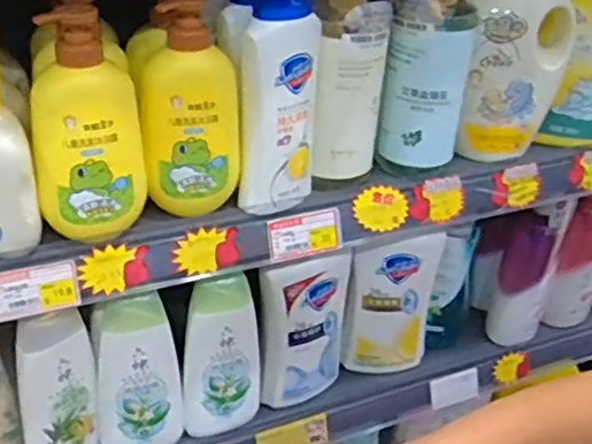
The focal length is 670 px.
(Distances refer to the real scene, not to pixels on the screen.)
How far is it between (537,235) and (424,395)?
0.247m

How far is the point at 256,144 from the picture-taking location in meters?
0.594

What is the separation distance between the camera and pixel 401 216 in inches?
27.01

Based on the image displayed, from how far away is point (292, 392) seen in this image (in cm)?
81.4

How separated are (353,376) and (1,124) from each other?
0.556 meters

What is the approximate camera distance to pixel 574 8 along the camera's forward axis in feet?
2.254

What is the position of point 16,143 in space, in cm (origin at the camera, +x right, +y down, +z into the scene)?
(-21.5, -6.0, 50.4)

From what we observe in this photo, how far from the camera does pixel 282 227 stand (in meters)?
0.635

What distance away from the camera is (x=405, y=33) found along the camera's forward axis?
0.630m

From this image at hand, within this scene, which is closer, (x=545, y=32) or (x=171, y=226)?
(x=171, y=226)

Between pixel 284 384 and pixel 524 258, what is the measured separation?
1.137 ft

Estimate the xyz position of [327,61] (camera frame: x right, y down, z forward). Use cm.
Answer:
(2.7, -14.2, 59.3)

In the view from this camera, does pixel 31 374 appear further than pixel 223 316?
No

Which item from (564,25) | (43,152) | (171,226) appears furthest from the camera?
(564,25)

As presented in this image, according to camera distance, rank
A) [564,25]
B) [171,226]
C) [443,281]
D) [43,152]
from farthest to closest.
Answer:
[443,281]
[564,25]
[171,226]
[43,152]

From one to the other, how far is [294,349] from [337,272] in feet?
0.339

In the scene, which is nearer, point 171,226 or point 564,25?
point 171,226

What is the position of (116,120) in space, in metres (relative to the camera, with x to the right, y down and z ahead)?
(-0.142, -0.080, 0.521)

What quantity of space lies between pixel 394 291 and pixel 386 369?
12.6 centimetres

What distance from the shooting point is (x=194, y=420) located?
2.491 feet

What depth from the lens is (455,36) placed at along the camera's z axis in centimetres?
61.5

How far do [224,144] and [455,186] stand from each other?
259mm

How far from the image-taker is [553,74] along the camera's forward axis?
70.9 centimetres
